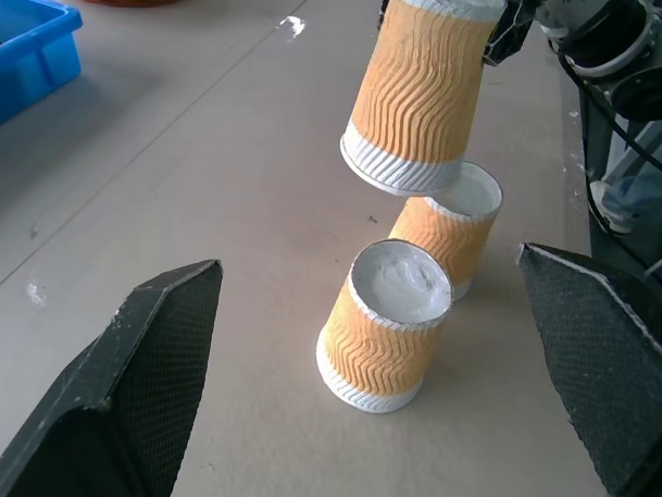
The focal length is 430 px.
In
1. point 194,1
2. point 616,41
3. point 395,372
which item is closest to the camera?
point 395,372

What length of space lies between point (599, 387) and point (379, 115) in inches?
5.90

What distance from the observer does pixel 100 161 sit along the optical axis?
1.203 feet

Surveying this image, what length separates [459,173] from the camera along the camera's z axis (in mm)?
216

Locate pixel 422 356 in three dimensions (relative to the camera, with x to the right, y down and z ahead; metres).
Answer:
(0.047, 0.056, 0.221)

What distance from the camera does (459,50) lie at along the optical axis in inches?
6.94

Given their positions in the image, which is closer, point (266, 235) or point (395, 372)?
point (395, 372)

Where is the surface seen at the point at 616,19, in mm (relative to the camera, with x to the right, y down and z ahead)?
(202, -163, 300)

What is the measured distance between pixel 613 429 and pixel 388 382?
0.170 metres

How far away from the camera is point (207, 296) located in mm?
90

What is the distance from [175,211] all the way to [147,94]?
0.554 ft

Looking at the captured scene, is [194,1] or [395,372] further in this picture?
[194,1]

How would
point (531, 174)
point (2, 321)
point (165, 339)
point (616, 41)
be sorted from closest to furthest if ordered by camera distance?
point (165, 339)
point (2, 321)
point (616, 41)
point (531, 174)

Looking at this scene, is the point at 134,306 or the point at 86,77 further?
the point at 86,77

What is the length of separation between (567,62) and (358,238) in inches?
8.84

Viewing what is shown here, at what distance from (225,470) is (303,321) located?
0.100 meters

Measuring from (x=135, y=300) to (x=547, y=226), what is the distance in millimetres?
366

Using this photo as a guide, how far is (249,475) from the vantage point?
0.225 m

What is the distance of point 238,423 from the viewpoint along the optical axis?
241 mm

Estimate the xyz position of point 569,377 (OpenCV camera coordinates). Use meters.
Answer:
(0.046, 0.025, 0.082)

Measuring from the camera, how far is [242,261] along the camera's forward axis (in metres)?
0.316

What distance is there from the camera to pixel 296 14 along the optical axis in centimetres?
57.2

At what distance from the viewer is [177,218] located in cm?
33.6
